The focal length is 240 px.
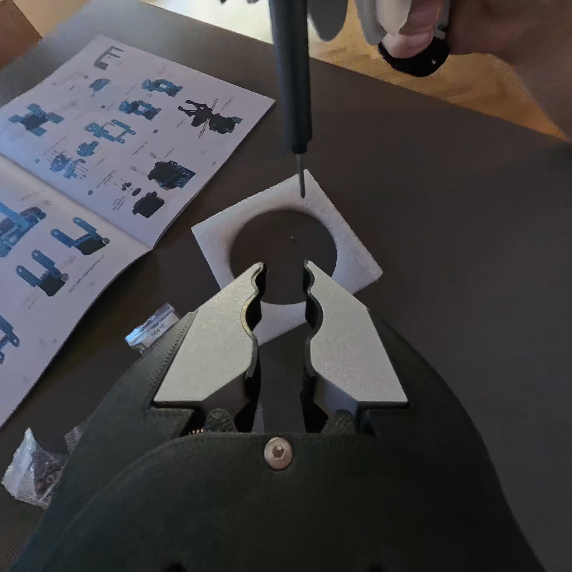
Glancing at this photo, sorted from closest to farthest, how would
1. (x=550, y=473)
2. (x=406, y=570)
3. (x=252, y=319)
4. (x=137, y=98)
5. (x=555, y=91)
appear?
(x=406, y=570) < (x=252, y=319) < (x=550, y=473) < (x=555, y=91) < (x=137, y=98)

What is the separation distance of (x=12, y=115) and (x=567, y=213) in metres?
0.582

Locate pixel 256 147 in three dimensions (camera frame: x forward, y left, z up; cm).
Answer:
(24.7, 3.1, 14.2)

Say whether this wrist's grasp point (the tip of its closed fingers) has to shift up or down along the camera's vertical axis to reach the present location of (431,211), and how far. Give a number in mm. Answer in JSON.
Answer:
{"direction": "up", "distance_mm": 51}

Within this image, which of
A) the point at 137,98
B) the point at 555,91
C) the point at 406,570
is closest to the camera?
the point at 406,570

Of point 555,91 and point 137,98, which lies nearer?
point 555,91

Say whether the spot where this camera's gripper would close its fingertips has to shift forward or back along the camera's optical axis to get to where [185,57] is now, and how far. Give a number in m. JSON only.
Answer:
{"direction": "forward", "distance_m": 0.148}

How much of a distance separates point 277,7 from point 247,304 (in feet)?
0.388

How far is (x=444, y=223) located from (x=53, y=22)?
3582 millimetres

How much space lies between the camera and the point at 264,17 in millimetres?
2056

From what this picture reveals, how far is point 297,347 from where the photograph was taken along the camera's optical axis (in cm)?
18.3

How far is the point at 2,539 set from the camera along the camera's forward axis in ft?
0.516

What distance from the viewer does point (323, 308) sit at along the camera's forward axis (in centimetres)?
9.6

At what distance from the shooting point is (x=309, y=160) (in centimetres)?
23.7

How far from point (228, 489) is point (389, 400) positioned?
43 millimetres

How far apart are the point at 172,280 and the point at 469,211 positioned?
26.4 cm

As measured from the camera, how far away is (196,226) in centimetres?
20.6

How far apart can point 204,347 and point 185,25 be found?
1.496ft

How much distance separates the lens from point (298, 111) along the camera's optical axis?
0.123 meters

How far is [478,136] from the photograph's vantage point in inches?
9.09

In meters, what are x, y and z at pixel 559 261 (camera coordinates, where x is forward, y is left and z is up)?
(0.189, -0.215, 0.019)

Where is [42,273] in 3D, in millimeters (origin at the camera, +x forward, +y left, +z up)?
(207, 210, 10)

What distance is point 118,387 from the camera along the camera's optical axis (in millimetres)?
69

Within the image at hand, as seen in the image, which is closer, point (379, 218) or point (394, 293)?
point (394, 293)

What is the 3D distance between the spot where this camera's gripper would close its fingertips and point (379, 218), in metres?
0.112

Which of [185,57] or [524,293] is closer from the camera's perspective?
[524,293]

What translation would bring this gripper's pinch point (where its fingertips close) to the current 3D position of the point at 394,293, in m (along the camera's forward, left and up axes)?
(0.038, -0.087, -0.020)
